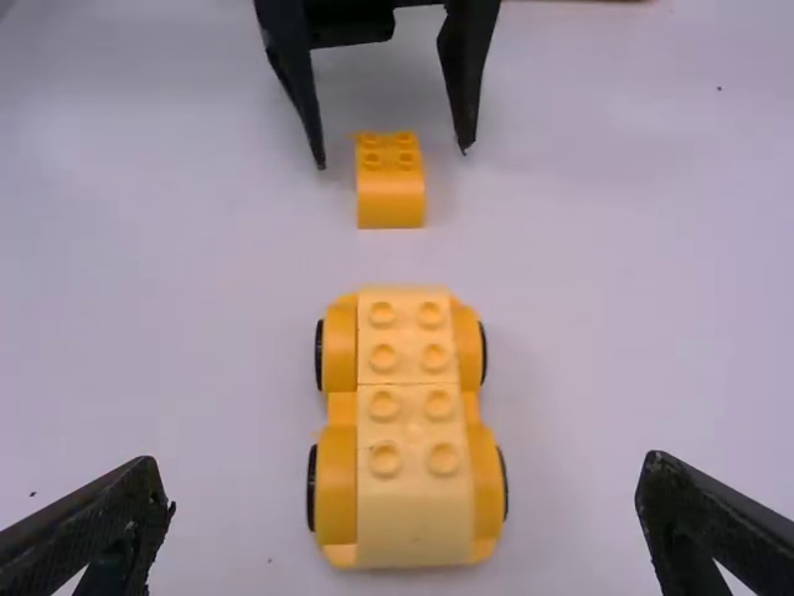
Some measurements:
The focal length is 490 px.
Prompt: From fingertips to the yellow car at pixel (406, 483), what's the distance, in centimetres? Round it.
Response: About 4 centimetres

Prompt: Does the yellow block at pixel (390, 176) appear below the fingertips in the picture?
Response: No

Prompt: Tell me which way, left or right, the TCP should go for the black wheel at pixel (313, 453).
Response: Left

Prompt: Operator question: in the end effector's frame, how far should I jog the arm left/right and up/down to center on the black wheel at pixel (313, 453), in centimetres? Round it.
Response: Left by 3 centimetres; down by 4 centimetres

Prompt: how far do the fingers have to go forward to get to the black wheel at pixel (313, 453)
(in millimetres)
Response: About 46 millimetres

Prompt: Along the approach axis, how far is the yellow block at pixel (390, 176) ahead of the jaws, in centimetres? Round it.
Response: About 16 centimetres

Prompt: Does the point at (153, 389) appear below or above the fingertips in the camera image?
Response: Above

